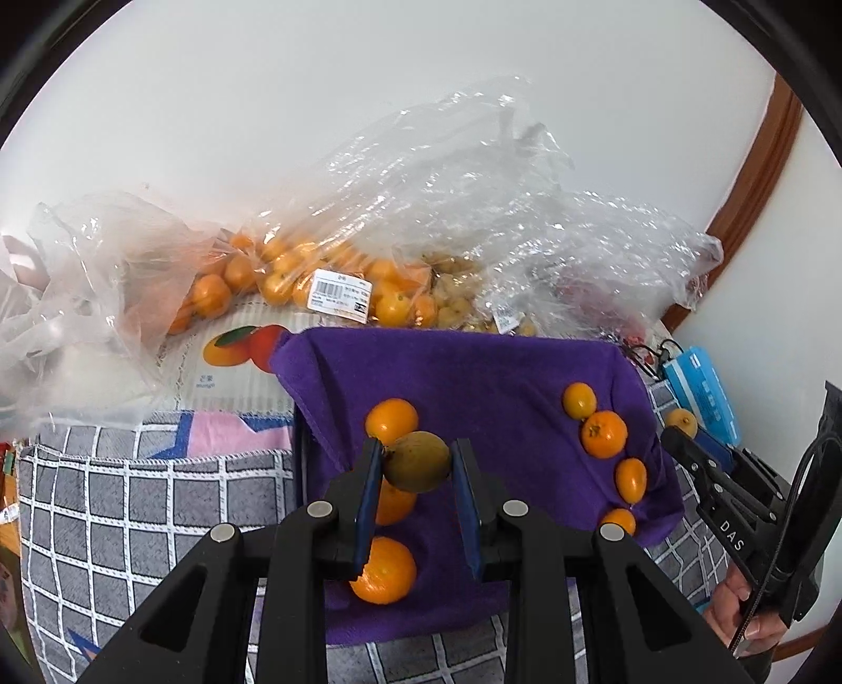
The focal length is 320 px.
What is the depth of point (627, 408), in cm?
28.4
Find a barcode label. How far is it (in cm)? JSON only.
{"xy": [341, 293], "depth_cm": 27.1}
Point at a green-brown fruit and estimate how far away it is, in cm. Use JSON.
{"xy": [416, 462], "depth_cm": 10.9}
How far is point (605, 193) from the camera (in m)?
0.331
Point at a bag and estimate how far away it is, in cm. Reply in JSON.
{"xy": [295, 263], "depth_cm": 26.5}
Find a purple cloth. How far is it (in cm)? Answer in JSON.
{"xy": [505, 369], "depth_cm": 28.4}
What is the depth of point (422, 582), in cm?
16.9
